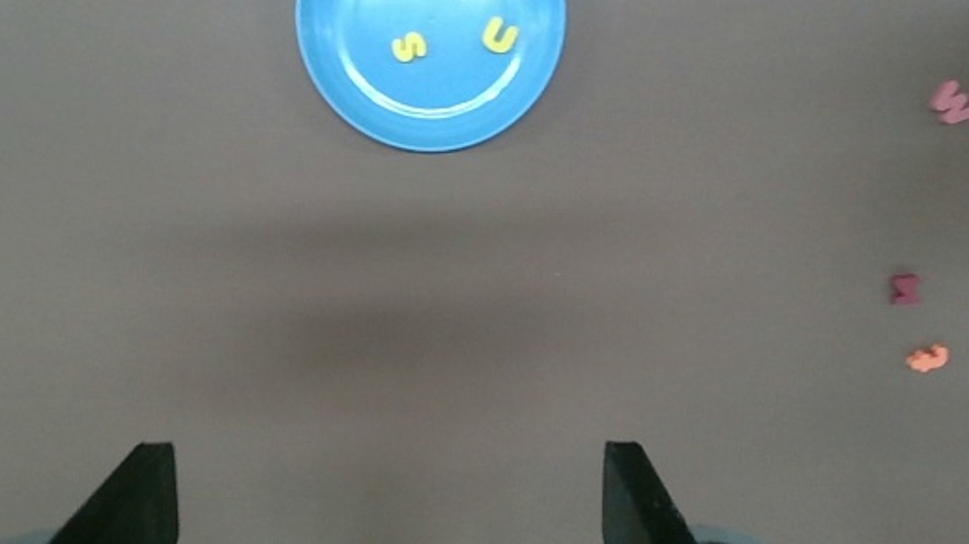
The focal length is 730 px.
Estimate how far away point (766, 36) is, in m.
0.564
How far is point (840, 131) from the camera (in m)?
0.579
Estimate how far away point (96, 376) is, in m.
0.603
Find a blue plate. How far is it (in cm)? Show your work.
Location: (429, 8)
Edge pixels: (296, 14), (564, 14)
Size in the image = 564 - 296 = 268 px
Real size ≈ 19.8 cm
Distance from the camera = focal length · real size / size in the image = 730 · 19.8 / 268 = 53.9 cm
